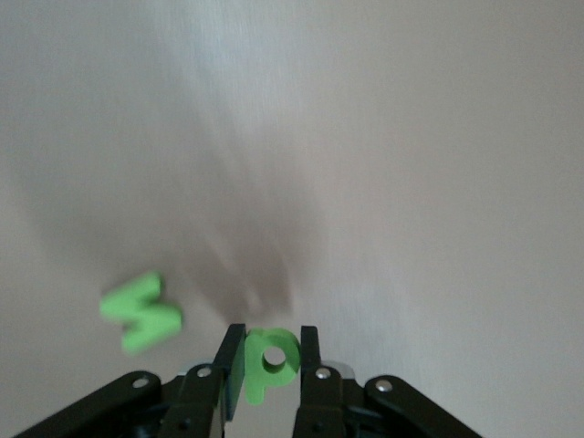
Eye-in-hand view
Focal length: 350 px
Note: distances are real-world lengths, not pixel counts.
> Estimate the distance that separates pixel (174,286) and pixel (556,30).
228 millimetres
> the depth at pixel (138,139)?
164 millimetres
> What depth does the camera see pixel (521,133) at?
180 millimetres
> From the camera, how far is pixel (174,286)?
176 millimetres
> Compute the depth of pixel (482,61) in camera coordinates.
173 millimetres
